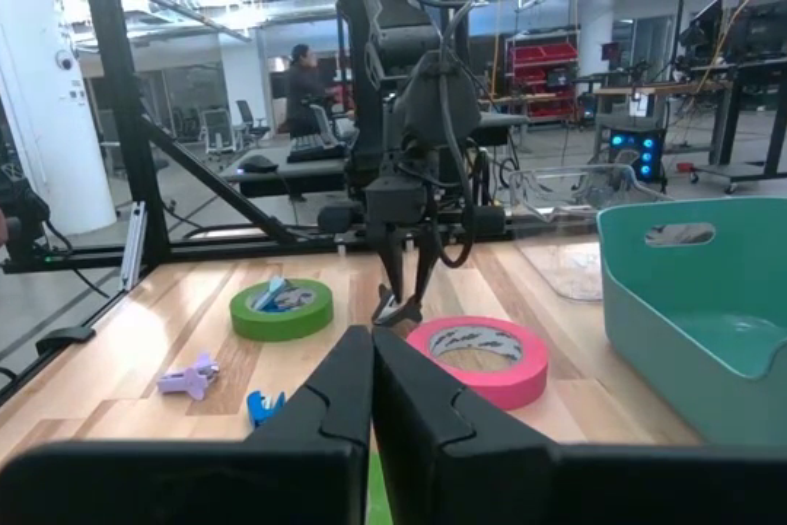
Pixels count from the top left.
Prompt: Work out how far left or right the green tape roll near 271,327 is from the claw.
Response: Centering the tool tip on the green tape roll near 271,327 calls for a sideways translation of 7.0 cm to the left.

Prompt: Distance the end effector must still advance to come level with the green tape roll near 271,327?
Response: Only counting the approach direction, the green tape roll near 271,327 is forward of the fingertip plane by 35.3 cm.

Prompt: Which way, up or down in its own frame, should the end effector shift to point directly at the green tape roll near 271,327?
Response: For pointing at the green tape roll near 271,327, the required vertical shift in the gripper's own frame is down.

